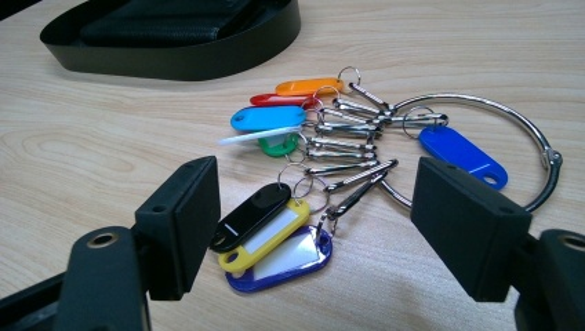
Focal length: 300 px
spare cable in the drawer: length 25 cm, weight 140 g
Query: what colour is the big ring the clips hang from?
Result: It's a shiny silver.
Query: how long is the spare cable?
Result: 25 cm
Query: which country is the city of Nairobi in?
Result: Nairobi is in Kenya.
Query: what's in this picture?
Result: A bunch of colourful plastic key tags clipped to a large metal ring on a wooden table, with dark gripper fingers in front and a black oval item behind.
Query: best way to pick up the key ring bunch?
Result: Grip the big metal ring on a clear stretch of its curve and lift slowly so the clips and tags can swing free.
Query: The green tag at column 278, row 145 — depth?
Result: 17.2 cm
